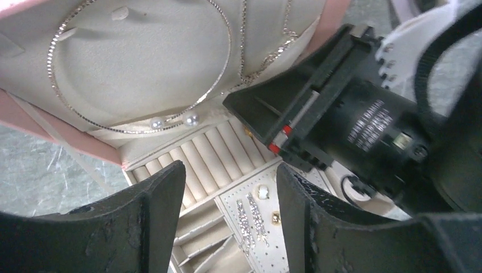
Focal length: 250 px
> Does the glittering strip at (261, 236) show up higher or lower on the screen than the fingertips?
lower
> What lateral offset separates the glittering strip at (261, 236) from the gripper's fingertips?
0.027 metres to the right
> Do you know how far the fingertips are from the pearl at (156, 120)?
around 0.101 metres
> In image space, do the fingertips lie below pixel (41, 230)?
no
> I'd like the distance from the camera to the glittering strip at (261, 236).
around 0.238 metres
